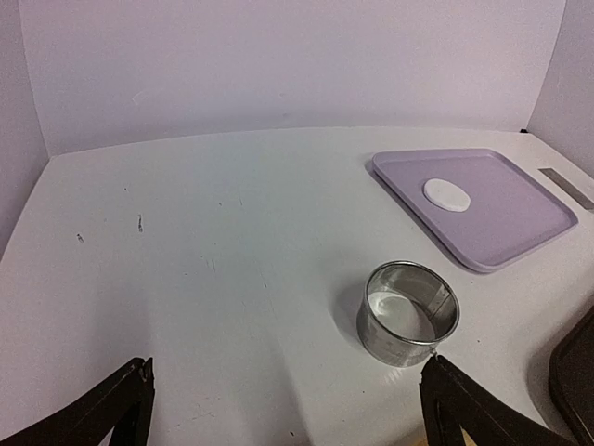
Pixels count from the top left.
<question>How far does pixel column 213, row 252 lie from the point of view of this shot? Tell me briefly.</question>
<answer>Approximately 27 cm.</answer>
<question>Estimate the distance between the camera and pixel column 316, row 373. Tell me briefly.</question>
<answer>Around 19 cm.</answer>
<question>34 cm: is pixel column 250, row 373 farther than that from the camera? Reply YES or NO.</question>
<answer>NO</answer>
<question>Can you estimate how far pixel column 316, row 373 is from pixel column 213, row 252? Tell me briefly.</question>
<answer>Roughly 13 cm.</answer>
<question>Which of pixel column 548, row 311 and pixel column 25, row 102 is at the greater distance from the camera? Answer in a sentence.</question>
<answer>That's pixel column 25, row 102.</answer>
